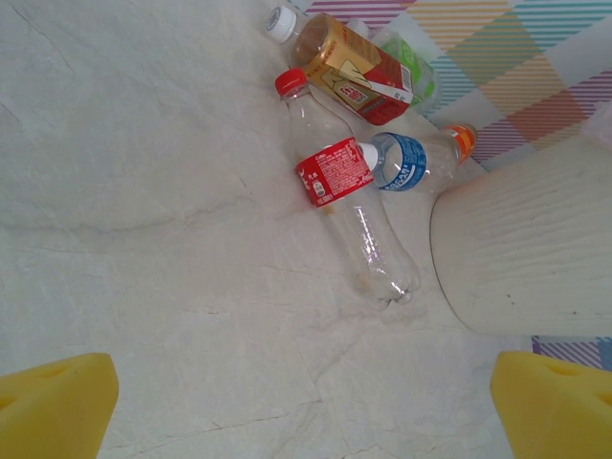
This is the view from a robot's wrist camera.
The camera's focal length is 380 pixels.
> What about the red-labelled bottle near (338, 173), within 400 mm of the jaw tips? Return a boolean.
True
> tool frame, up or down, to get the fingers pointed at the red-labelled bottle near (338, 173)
Down
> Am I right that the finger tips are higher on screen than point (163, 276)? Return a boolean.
False
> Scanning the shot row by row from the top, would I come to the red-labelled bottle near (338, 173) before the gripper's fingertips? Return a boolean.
True
